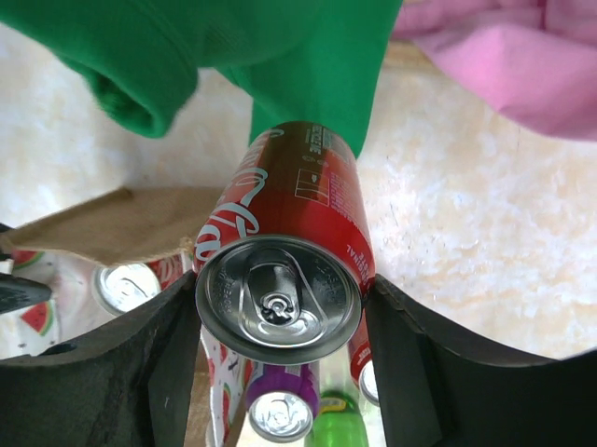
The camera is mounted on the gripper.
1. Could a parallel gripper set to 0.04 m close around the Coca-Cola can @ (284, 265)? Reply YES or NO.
NO
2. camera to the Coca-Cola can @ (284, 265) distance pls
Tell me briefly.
Looking through the camera, the Coca-Cola can @ (284, 265) is about 0.113 m away.
